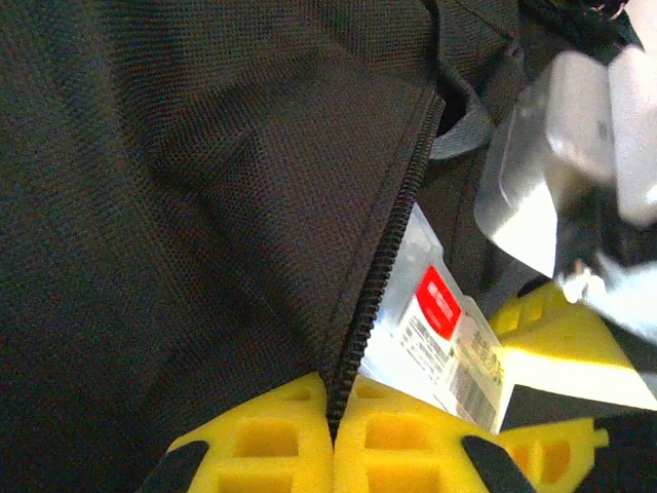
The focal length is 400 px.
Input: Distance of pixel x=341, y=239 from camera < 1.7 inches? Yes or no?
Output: no
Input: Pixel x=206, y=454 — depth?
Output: 2.4 inches
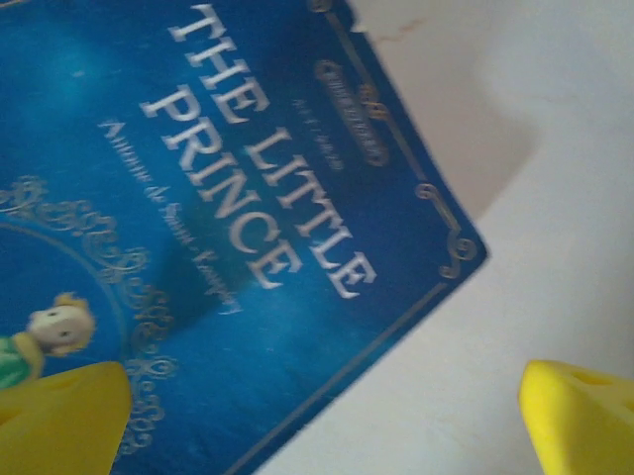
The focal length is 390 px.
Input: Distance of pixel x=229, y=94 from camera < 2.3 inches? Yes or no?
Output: no
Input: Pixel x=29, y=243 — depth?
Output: 3.8 inches
